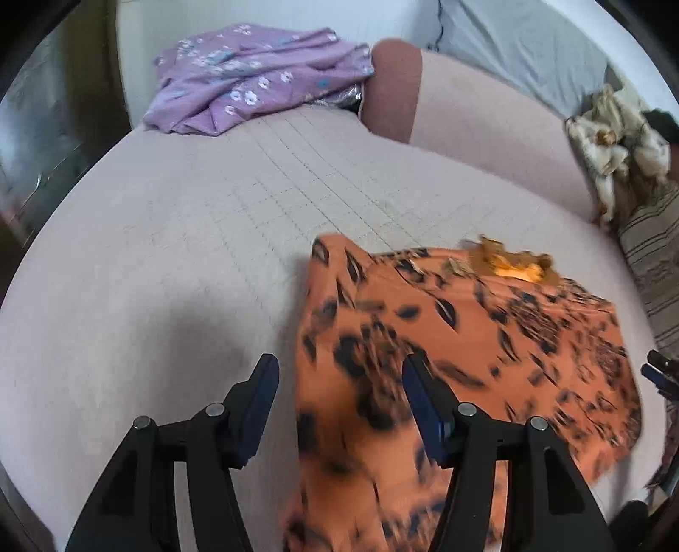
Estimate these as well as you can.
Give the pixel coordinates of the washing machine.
no washing machine visible
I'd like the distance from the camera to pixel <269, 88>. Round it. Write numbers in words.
thirteen inches
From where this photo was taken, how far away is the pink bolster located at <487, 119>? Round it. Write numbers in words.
fifteen inches
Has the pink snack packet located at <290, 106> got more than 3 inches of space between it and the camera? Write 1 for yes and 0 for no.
not found
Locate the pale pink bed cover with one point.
<178, 263>
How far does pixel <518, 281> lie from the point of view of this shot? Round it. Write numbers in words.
nine inches
